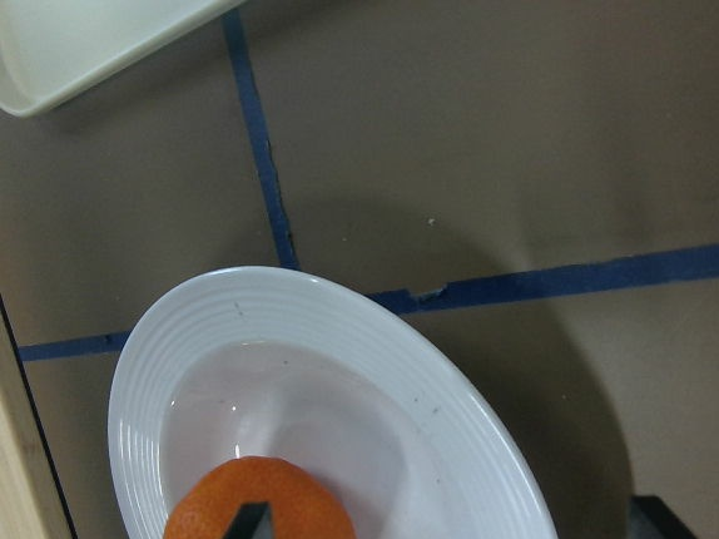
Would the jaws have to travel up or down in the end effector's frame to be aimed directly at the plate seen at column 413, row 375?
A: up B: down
A

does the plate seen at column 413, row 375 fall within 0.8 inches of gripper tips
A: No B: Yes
A

